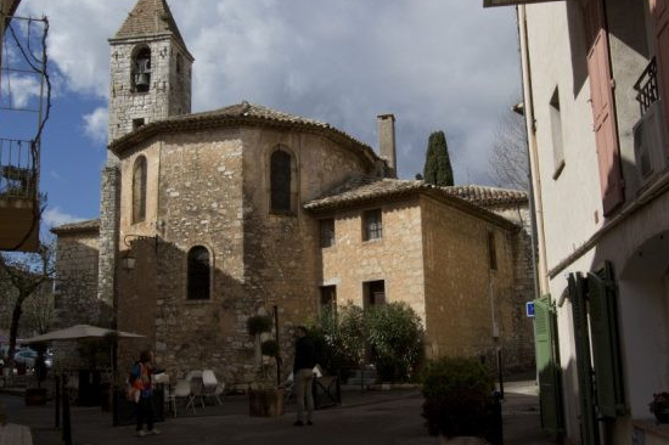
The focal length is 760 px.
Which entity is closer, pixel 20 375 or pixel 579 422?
pixel 579 422

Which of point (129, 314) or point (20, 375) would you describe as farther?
point (20, 375)

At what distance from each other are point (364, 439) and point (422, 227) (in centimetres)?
1341

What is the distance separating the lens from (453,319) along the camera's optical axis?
2659 cm

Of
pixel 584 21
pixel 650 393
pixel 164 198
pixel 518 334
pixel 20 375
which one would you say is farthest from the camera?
pixel 20 375

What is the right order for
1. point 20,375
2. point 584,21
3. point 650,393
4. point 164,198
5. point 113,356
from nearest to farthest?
point 650,393 < point 584,21 < point 113,356 < point 164,198 < point 20,375

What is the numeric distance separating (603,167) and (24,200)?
332 inches

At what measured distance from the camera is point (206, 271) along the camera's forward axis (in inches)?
1026

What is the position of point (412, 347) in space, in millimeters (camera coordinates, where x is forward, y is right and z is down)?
(23923, 2445, 3918)

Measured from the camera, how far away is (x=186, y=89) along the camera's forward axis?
4063 centimetres

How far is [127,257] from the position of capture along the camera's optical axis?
26720mm

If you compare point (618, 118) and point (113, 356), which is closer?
point (618, 118)

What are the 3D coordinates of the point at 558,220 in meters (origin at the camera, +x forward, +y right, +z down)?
(10.99, 3.17, -0.02)

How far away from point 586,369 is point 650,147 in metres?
2.62

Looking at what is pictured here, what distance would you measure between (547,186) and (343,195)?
49.7 feet

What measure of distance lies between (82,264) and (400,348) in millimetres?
19881

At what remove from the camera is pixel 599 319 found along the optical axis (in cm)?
767

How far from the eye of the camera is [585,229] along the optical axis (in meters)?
9.18

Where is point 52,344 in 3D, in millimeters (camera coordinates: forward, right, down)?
(36036, -13774, 5986)

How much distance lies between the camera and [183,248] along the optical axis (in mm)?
26129

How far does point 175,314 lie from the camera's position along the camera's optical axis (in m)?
25.8

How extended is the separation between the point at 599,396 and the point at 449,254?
19301mm

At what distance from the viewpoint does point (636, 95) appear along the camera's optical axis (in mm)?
7565
